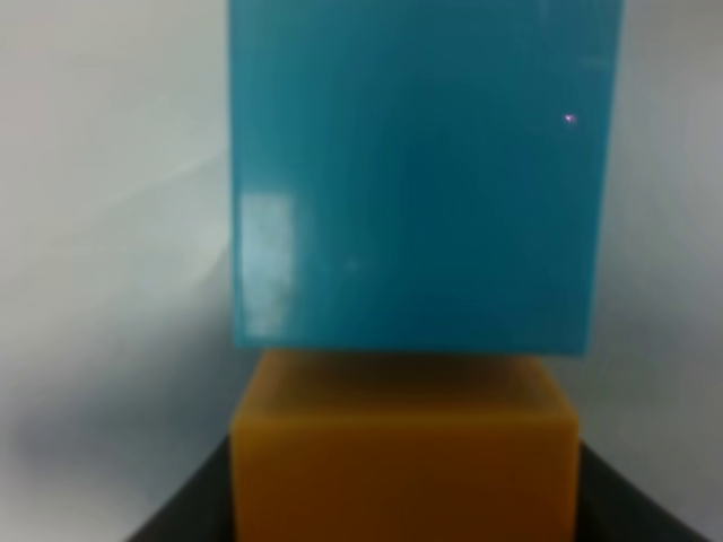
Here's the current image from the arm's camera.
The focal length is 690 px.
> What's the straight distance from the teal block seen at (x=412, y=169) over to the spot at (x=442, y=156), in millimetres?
4 millimetres
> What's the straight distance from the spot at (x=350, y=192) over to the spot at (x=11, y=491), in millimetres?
91 millimetres
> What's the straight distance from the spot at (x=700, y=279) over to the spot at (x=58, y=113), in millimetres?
111 millimetres
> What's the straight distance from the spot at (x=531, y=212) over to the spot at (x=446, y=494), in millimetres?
39 millimetres
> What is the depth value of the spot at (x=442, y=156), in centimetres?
8.2 centimetres
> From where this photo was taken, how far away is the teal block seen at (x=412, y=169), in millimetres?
82 millimetres
